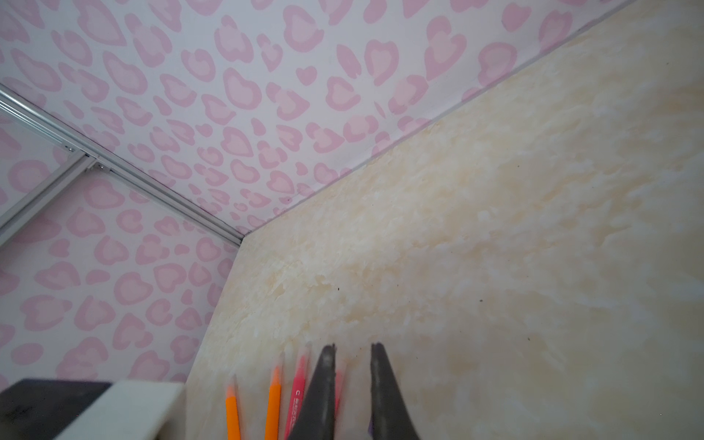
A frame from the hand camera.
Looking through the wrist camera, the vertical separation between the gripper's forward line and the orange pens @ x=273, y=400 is 26.3 cm down.
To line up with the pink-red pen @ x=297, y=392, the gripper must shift left.
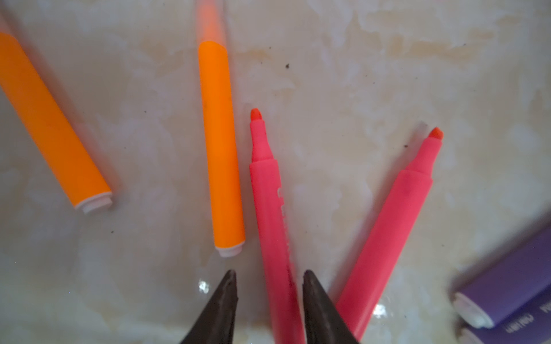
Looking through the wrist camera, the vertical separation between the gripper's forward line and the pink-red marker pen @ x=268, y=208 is 3.1 cm up.
